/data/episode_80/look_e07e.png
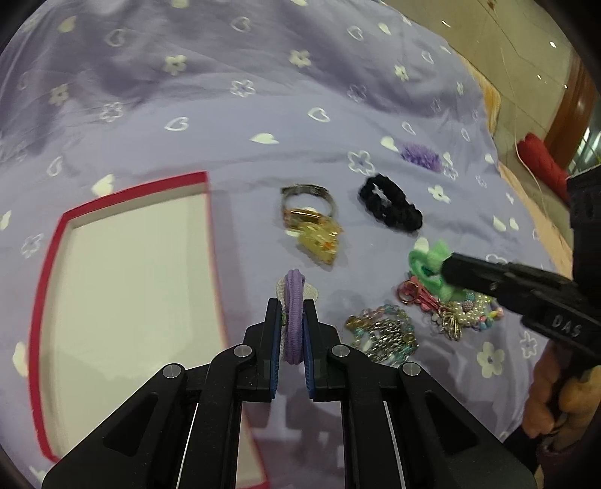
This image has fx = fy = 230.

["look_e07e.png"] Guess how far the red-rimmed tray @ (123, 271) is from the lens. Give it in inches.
7.2
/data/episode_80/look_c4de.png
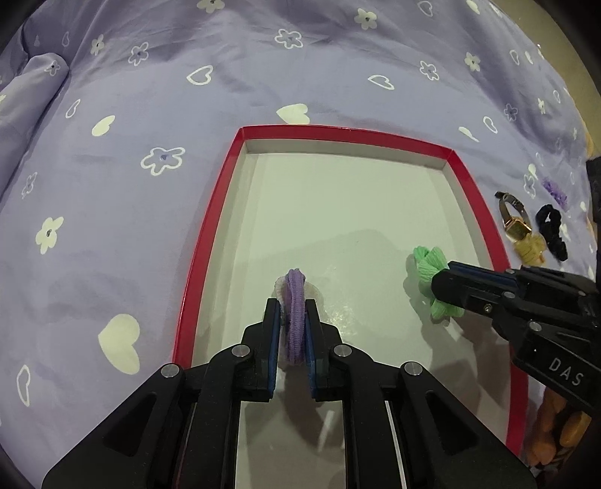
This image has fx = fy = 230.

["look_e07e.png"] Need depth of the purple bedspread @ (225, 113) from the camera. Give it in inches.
12.6
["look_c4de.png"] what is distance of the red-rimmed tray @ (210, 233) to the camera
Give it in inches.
5.4
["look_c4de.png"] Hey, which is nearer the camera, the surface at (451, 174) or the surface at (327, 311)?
surface at (327, 311)
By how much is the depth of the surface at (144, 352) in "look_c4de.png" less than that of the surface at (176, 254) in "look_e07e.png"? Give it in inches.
3.6
